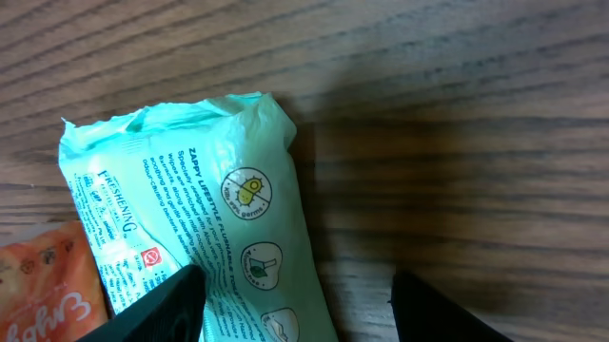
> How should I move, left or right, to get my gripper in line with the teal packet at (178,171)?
Left
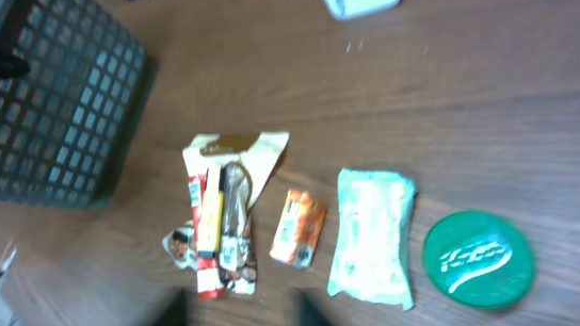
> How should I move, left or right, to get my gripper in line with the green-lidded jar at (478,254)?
Right
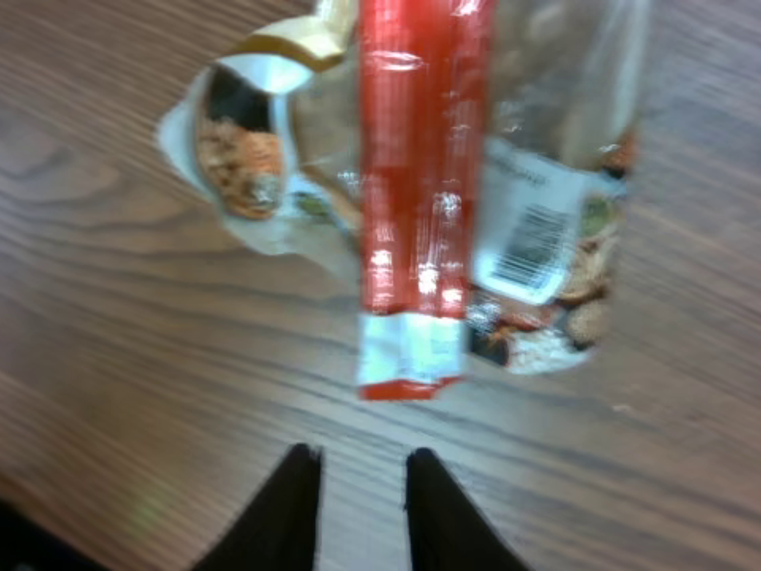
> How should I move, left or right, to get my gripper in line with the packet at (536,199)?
Right
